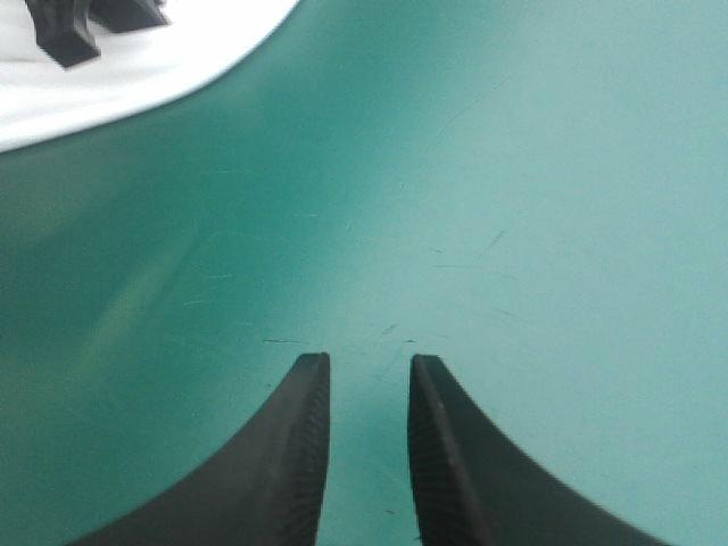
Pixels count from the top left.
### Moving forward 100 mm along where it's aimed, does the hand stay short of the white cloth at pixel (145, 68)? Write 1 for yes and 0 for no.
1

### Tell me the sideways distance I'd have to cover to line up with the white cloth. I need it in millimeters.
146 mm left

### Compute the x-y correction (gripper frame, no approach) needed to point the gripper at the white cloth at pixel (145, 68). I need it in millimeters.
146 mm left, 51 mm up

